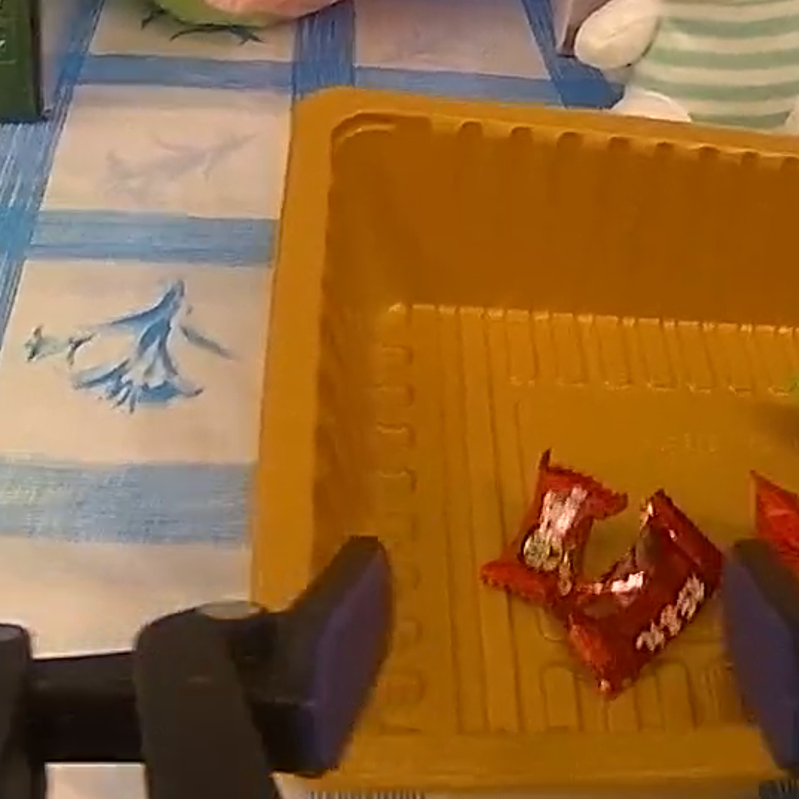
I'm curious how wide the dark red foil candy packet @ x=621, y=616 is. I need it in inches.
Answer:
1.0
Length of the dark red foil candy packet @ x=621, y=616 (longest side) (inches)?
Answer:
1.9
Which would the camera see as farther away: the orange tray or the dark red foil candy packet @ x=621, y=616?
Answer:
orange tray
